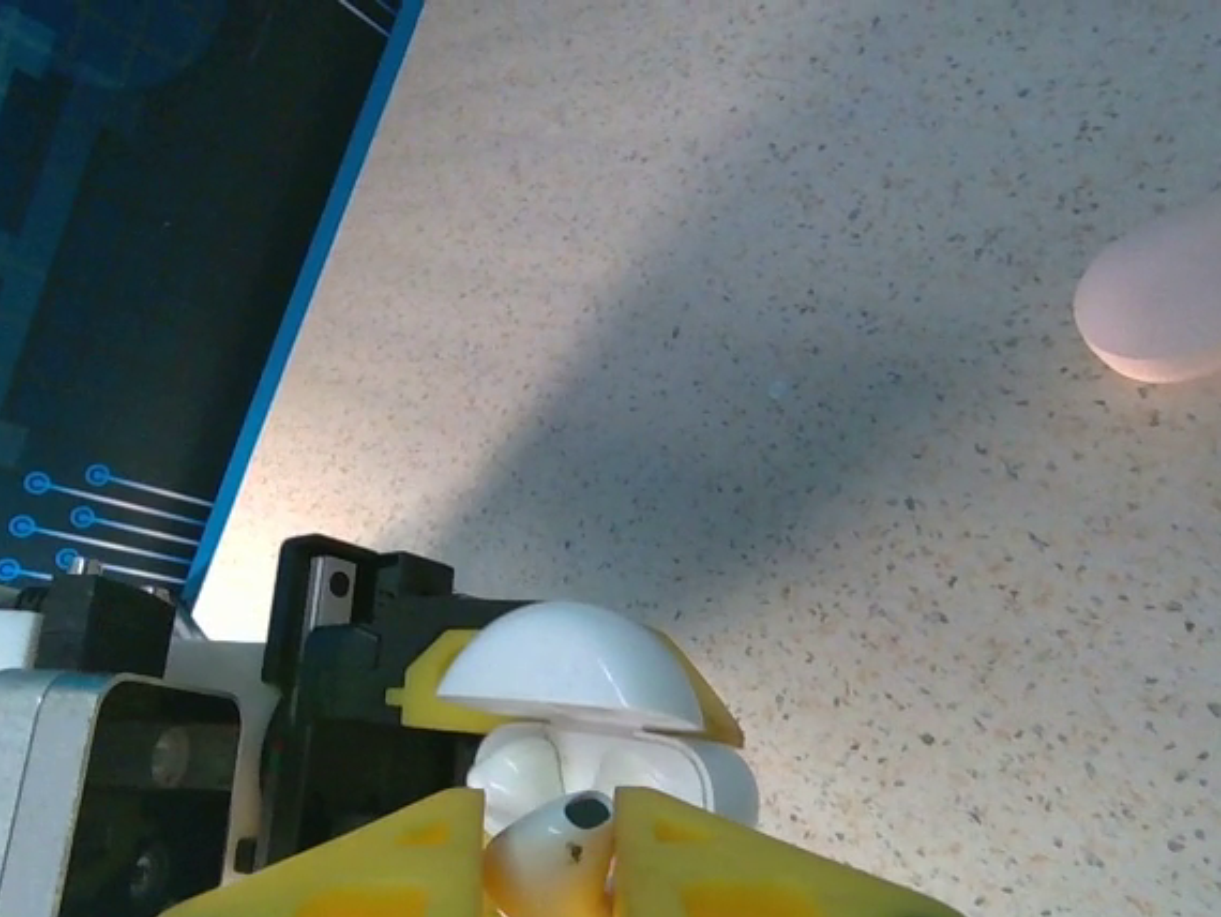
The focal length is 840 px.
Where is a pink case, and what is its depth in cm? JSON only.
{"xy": [1159, 301], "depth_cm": 21.1}
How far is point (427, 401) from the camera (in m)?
0.501
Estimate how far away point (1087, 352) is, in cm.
24.4
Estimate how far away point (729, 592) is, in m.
0.315
